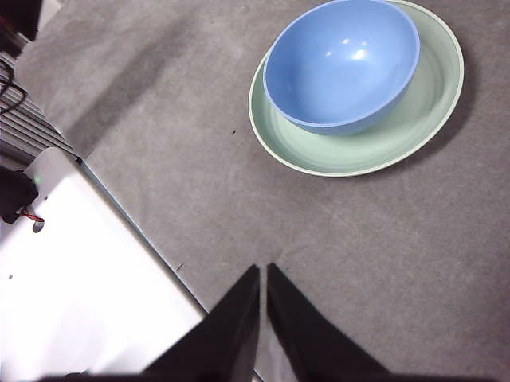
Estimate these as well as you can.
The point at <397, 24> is 54mm above the table.
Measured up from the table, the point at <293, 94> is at 25mm.
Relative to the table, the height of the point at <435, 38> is 19mm.
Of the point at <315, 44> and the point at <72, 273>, the point at <315, 44> is higher.
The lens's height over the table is 313mm.
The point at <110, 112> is 0mm above the table.
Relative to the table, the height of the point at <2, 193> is 40mm.
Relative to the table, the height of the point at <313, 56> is 26mm.
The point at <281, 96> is 39mm above the table.
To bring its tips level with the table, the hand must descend 196mm.
